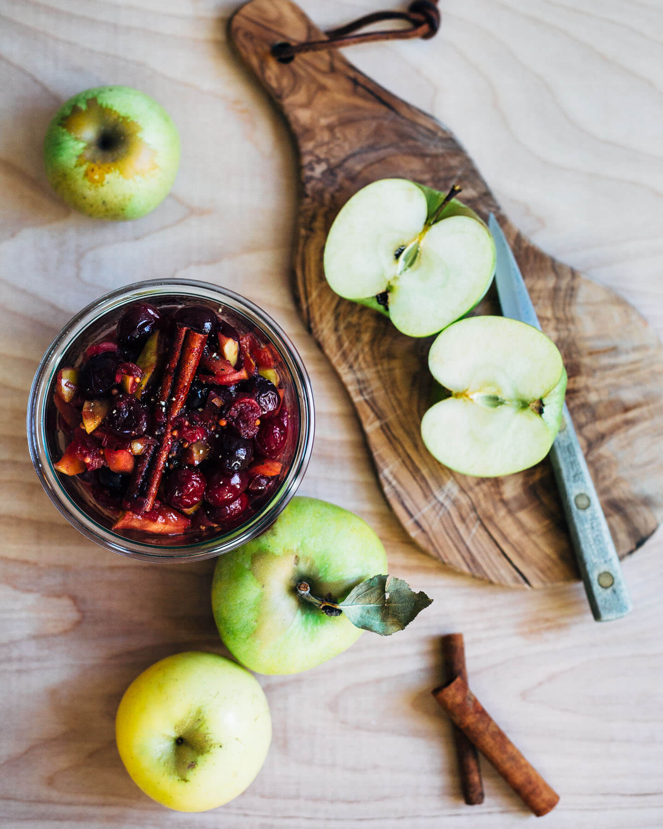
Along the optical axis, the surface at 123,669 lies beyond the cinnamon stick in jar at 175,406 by 7 centimeters.
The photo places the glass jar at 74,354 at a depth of 35 centimeters.
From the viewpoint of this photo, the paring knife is 39 centimeters away.
